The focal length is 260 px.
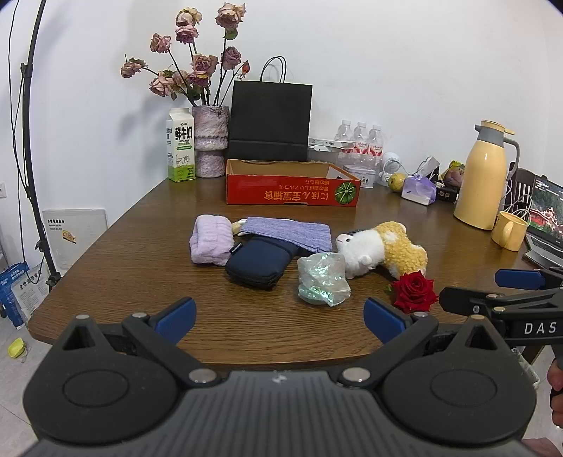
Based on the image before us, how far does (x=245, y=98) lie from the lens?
74.6cm

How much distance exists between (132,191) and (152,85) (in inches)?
19.19

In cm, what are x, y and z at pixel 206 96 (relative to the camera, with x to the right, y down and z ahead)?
(-22.9, -42.8, 71.1)

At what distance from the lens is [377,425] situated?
0.041 m

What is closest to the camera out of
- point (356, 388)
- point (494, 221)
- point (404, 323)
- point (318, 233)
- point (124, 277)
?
point (356, 388)

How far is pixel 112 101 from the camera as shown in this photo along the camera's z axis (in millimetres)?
771

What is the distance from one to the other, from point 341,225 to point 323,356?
0.344m

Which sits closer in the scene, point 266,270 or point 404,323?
point 404,323

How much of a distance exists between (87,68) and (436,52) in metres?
1.460

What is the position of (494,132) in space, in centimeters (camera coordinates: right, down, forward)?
(60.1, -28.6, 51.0)

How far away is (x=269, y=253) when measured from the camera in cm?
34.2

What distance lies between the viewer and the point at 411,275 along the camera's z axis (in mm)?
300

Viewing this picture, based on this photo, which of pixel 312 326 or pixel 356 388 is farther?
pixel 312 326

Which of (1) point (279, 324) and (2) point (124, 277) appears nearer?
(1) point (279, 324)

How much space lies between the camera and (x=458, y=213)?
65.3 centimetres

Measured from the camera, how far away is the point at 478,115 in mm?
887

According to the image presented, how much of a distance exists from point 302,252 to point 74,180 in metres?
1.084

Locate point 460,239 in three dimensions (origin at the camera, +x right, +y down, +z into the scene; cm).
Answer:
(42.8, 1.3, 51.8)

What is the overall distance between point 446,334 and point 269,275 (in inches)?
9.49

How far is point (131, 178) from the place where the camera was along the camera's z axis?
911 mm

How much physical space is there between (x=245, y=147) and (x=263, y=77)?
0.279 m

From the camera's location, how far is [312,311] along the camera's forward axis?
0.951 ft

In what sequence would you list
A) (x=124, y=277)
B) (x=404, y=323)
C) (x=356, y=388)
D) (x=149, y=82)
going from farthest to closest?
(x=149, y=82), (x=124, y=277), (x=404, y=323), (x=356, y=388)
